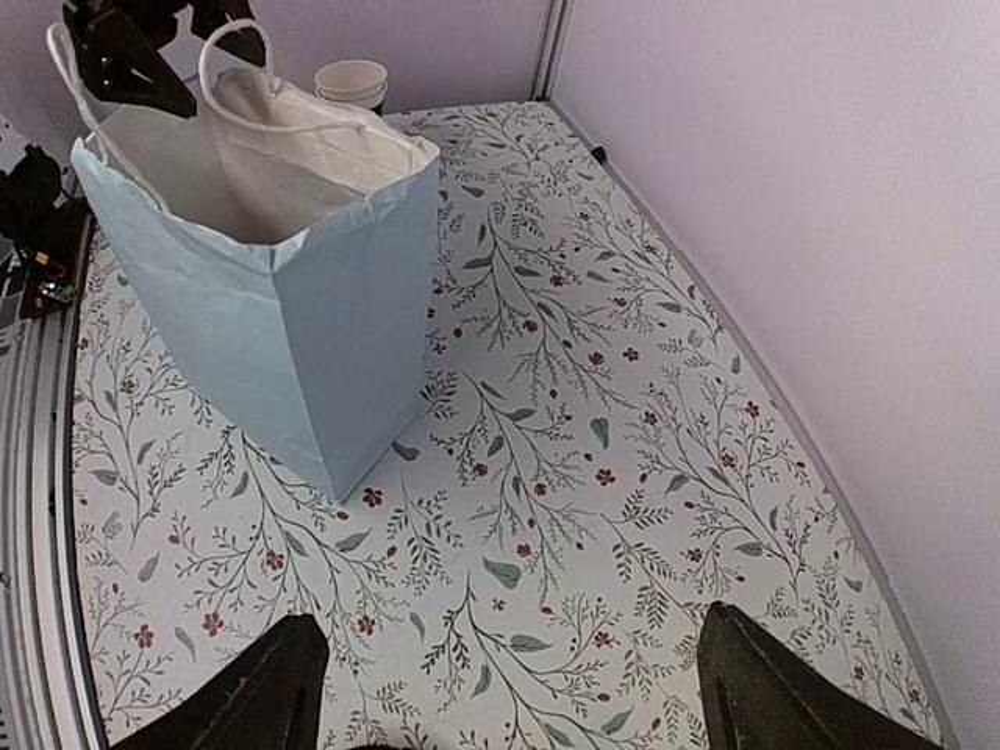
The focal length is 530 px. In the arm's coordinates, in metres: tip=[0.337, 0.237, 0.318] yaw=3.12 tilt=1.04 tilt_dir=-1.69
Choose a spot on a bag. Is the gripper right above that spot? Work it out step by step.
Bag: pixel (269, 222)
Going straight down, the gripper lands at: (443, 675)
Gap right in the image ≈ -0.151 m
Gap up in the image ≈ 0.291 m
Image right, in the arm's axes = (cos(yaw), sin(yaw)) = (cos(3.12), sin(3.12)) = (-1.000, 0.022)
Image up, in the arm's axes = (-sin(yaw), cos(yaw)) = (-0.022, -1.000)
Move = gap right · image right + gap up · image up = -0.151 · (-1.000, 0.022) + 0.291 · (-0.022, -1.000) = (0.145, -0.294) m
Target = tip + move = (0.337, 0.237) + (0.145, -0.294) = (0.482, -0.057) m
Distance to move = √(0.145² + (-0.294)²) = 0.328 m
Lined up (within 0.02 m)? 0.328 ≥ 0.02, so no
